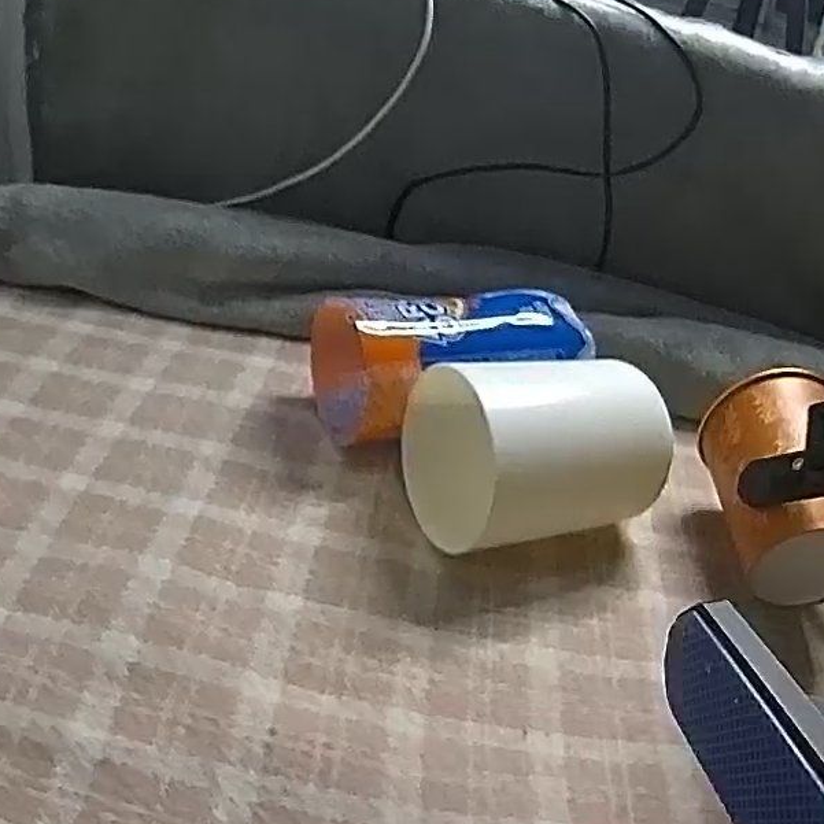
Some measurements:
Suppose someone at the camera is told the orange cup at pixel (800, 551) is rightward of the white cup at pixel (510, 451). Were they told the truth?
yes
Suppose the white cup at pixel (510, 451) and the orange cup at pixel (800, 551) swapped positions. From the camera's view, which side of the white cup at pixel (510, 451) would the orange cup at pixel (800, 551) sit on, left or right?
left
